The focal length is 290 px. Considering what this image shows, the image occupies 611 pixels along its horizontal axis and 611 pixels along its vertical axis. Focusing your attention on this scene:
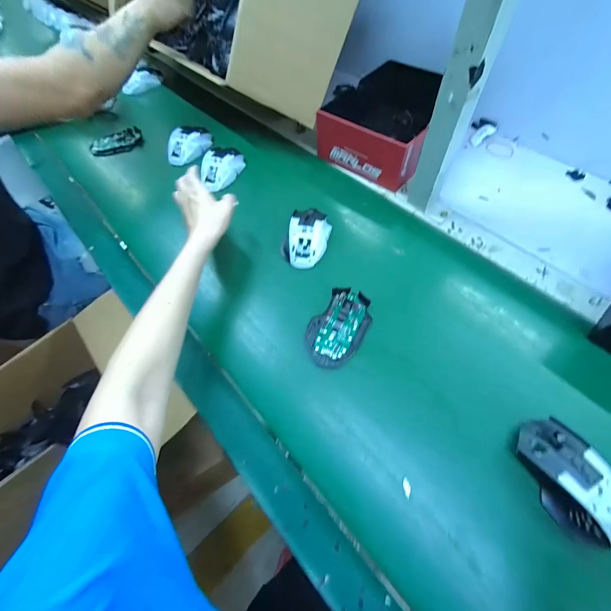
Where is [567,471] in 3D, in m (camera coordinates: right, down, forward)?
(0.253, 0.160, 0.281)

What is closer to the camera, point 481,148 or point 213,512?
point 481,148

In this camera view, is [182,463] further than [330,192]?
Yes

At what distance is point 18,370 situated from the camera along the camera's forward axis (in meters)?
0.602

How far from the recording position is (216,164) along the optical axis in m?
0.544

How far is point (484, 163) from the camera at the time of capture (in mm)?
552

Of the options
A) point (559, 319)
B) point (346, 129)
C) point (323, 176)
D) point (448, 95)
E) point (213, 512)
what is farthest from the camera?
point (213, 512)

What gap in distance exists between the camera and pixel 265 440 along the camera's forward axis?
346 mm

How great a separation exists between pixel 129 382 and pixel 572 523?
0.441 m

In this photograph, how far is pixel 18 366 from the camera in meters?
0.595

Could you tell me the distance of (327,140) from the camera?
53.9 cm

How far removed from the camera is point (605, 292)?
15.91 inches

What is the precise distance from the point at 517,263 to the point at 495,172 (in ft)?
0.709

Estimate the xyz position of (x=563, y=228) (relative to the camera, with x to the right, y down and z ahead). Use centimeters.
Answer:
(41.5, -12.4, 46.6)

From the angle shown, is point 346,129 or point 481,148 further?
point 481,148

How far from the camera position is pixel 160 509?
0.718 feet

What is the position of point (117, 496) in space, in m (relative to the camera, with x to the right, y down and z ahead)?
(-0.128, 0.130, 0.197)

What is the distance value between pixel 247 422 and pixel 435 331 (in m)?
0.318

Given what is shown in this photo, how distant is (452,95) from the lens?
348 millimetres

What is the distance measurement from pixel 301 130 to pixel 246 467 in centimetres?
64.4

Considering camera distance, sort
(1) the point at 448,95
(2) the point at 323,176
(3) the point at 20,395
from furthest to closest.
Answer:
(3) the point at 20,395 > (2) the point at 323,176 > (1) the point at 448,95

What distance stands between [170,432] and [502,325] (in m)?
0.537

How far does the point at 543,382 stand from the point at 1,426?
1049 millimetres
